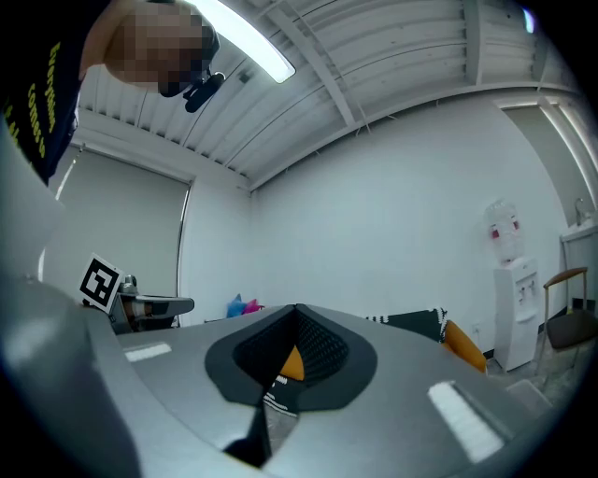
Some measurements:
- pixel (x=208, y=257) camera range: 1.567 m
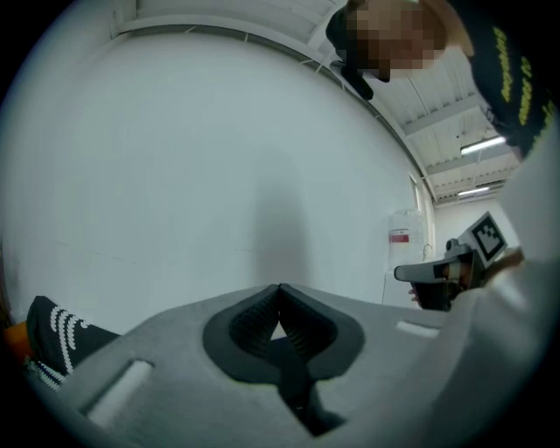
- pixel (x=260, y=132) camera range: 0.516 m
